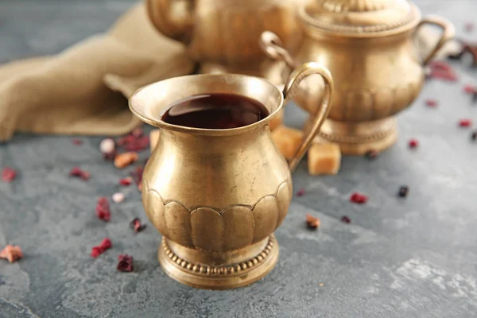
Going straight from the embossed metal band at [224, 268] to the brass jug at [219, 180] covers 56 mm.
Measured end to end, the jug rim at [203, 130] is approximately 75 mm.
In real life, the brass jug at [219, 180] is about 108 mm long.
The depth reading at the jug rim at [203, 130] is 448 mm.
